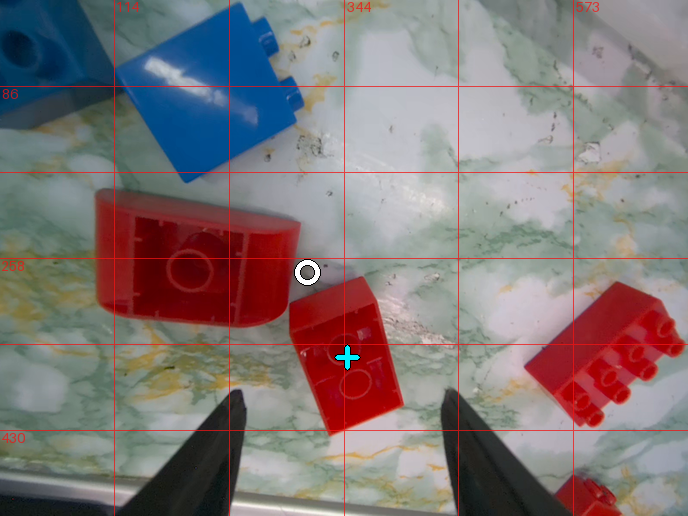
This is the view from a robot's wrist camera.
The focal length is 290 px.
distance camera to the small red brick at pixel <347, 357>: 113 millimetres
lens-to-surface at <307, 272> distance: 119 millimetres
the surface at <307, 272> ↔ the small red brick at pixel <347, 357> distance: 35 millimetres
